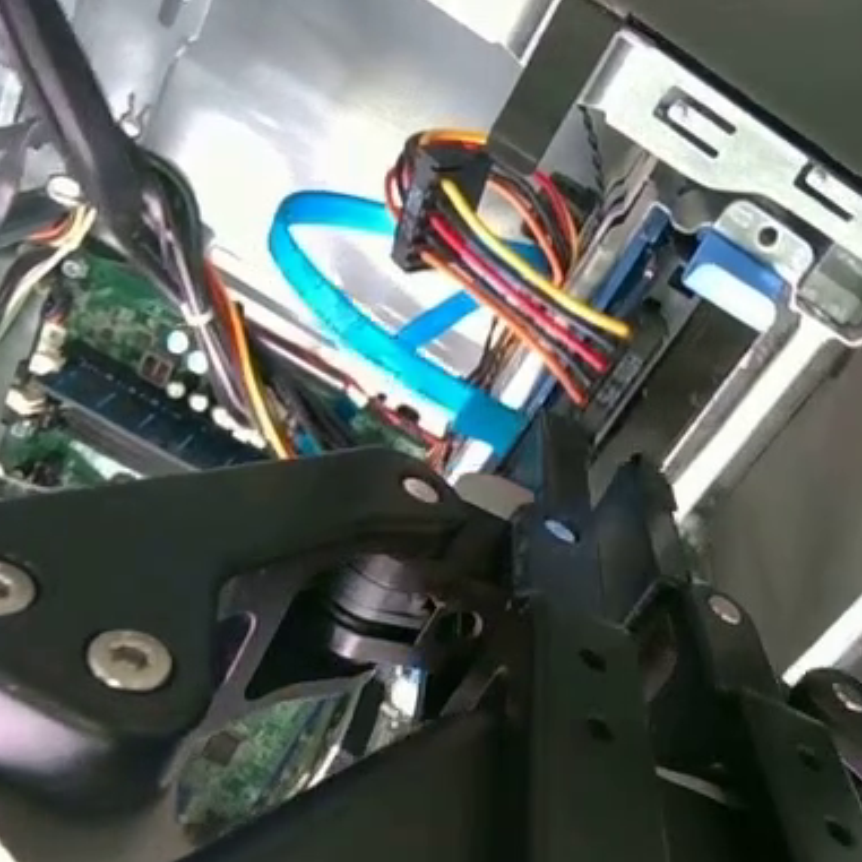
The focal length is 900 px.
**If you extend the line from the power plug through the blue carrier beyond the blue carrier, does it keep heading right or left horizontally? Answer in JSON.**
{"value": "right"}

**If the power plug were shoved straight toward the blue carrier, which way would it slide in the camera's view, left or right? Answer in JSON.**
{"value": "right"}

